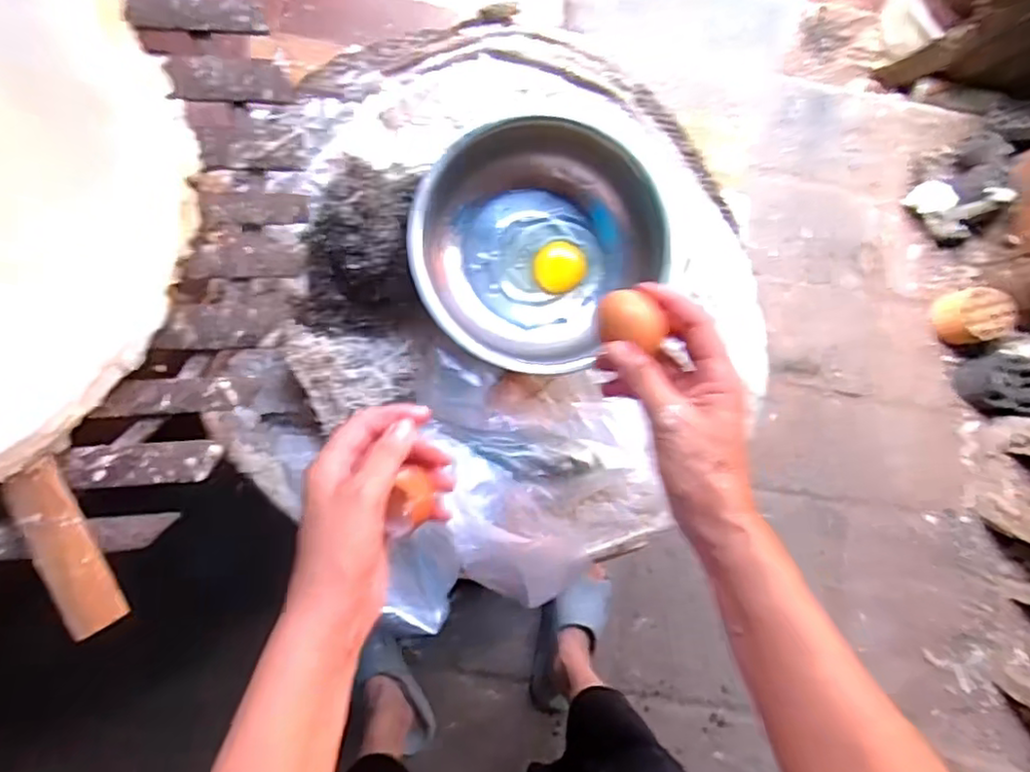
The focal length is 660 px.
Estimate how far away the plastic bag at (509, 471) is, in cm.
50.9
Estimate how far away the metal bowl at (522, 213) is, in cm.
52.6
